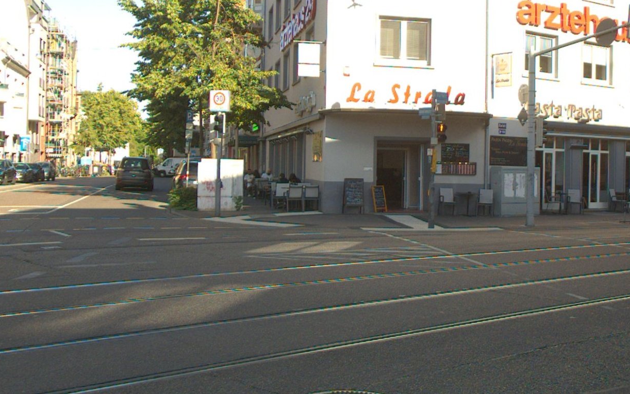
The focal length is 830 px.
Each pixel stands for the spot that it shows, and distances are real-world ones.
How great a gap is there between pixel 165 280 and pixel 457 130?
61.3ft

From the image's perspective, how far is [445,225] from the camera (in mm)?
24016

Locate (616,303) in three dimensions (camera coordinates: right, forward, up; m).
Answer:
(3.40, 9.20, -1.15)

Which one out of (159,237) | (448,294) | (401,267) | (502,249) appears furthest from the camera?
(159,237)

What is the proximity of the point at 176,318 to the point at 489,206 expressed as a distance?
21.4 metres

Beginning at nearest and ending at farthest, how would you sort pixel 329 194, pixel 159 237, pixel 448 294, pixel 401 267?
pixel 448 294
pixel 401 267
pixel 159 237
pixel 329 194

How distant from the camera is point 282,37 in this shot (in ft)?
125

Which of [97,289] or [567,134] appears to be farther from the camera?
[567,134]

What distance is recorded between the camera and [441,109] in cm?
2248

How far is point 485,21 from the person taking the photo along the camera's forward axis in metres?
28.1

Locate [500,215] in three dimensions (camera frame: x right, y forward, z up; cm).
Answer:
(631, 2807, -62)

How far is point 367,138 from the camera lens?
27422 millimetres

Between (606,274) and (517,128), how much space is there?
57.9 ft

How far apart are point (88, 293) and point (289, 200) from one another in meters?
19.6

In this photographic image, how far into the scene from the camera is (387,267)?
1238cm

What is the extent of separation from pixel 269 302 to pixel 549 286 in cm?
384

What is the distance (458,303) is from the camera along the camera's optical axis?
30.3ft

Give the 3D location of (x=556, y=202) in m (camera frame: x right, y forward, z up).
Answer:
(8.61, 29.20, -0.22)

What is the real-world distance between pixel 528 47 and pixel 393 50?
496cm

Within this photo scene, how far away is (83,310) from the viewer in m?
8.56

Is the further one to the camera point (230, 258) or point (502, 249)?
point (502, 249)

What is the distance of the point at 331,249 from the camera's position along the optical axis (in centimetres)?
1523

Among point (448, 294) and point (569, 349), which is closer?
point (569, 349)
